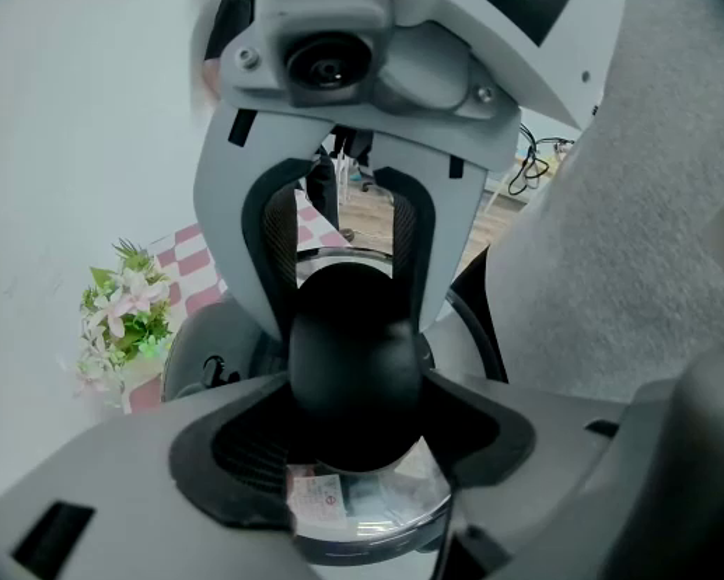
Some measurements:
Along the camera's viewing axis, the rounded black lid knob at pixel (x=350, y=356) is 87 millimetres out.
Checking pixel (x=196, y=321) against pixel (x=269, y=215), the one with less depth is pixel (x=269, y=215).
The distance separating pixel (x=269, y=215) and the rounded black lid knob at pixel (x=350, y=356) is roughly 75 millimetres.
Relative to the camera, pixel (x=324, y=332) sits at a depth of 92 millimetres.
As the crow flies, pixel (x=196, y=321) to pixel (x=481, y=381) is 159 millimetres.
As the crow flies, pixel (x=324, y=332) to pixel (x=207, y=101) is 1003 millimetres.
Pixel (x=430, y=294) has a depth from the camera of 113 millimetres.
